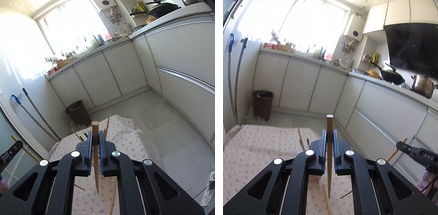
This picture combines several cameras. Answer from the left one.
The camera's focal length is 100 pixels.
**Question:** Please estimate how far the spot at (x=75, y=194) lies from the tiled floor located at (x=172, y=125).
a. 43.6 centimeters
b. 22.9 centimeters
c. 83.1 centimeters
**Answer:** c

**Question:** Which is farther from the spot the photo was taken from, the spot at (x=177, y=109) or the spot at (x=152, y=82)?
a. the spot at (x=152, y=82)
b. the spot at (x=177, y=109)
**Answer:** a

**Question:** Tell me the distance from the viewpoint to the spot at (x=40, y=171).
a. 8.5 centimeters
b. 4.7 centimeters
**Answer:** b

**Question:** From the spot at (x=27, y=39), how far is the spot at (x=40, y=171)?
a. 171.6 centimeters
b. 301.1 centimeters
**Answer:** a

